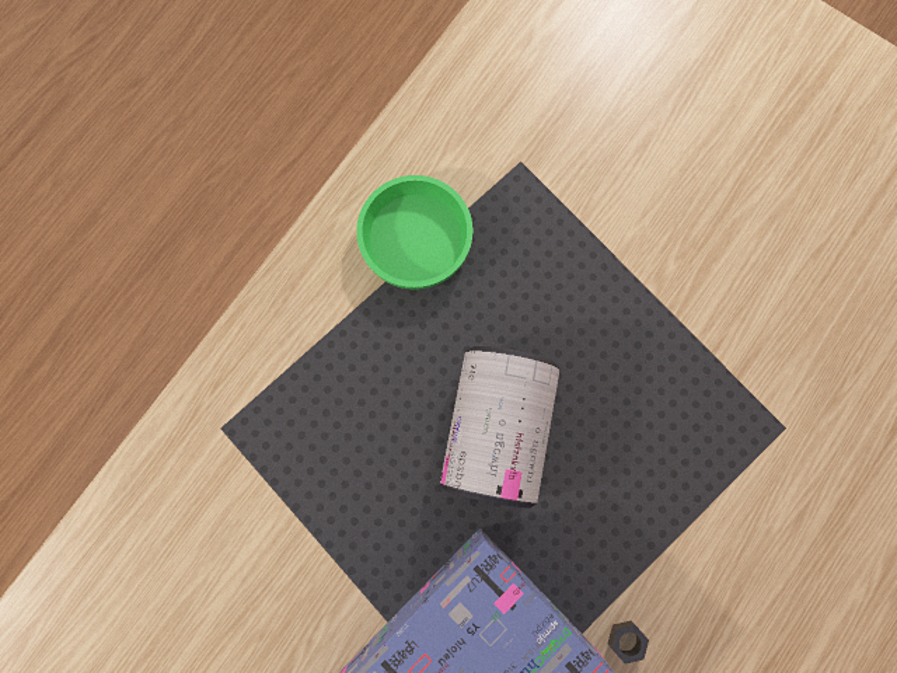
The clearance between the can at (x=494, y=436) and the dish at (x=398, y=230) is 6.1 cm.
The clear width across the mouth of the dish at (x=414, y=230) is 8.5 cm.
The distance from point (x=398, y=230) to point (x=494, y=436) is 20.0 cm.
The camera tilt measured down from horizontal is 81°.
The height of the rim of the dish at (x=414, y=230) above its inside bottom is 2.1 cm.
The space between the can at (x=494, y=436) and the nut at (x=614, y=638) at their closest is 11.6 cm.
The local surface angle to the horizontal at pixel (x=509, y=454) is 12°.
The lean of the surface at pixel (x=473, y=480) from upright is 66°.
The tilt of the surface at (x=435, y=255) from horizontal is 0°.
